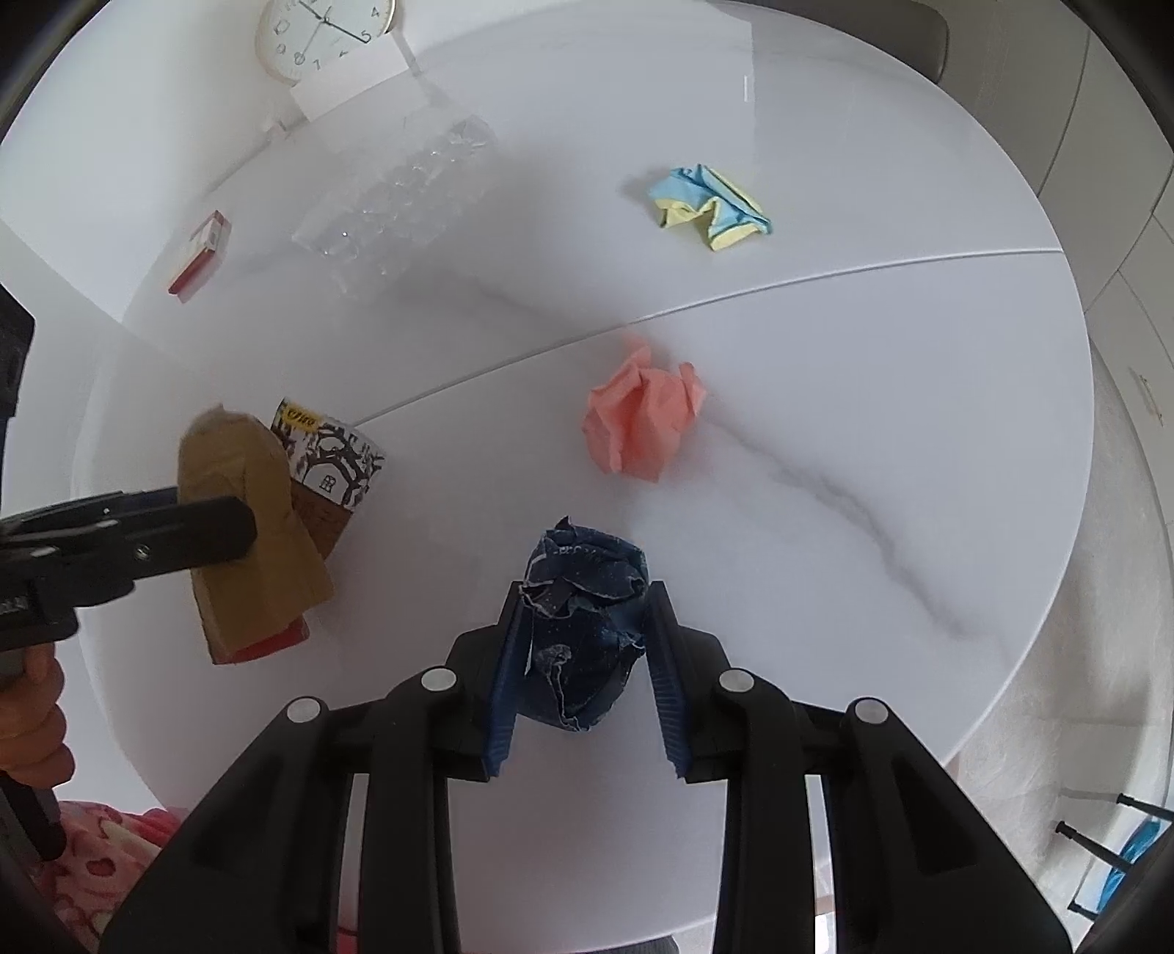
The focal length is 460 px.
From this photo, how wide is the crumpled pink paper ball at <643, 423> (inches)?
1.3
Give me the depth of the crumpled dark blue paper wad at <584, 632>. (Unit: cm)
10.4
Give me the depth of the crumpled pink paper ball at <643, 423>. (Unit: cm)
14.0
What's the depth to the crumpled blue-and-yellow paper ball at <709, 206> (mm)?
171
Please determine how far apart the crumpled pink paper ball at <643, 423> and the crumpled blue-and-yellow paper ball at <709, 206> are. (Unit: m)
0.116
